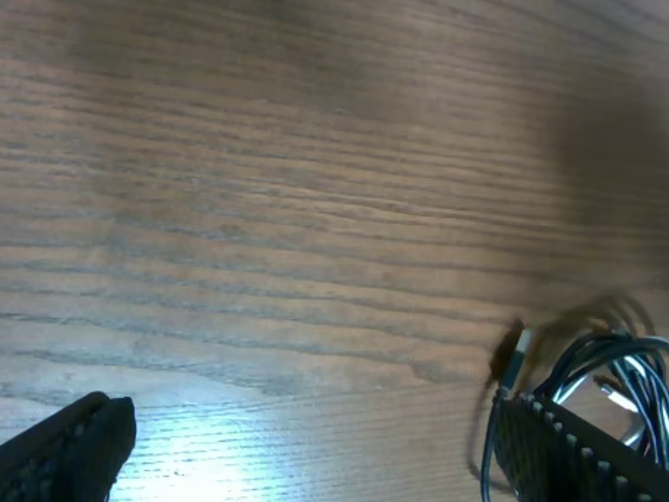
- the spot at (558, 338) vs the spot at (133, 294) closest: The spot at (133, 294)
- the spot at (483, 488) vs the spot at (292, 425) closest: The spot at (292, 425)
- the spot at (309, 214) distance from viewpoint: 22.3 cm
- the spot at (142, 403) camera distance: 20.5 cm
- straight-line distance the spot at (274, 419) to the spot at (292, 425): 1.0 cm
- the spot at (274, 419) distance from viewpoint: 22.7 cm
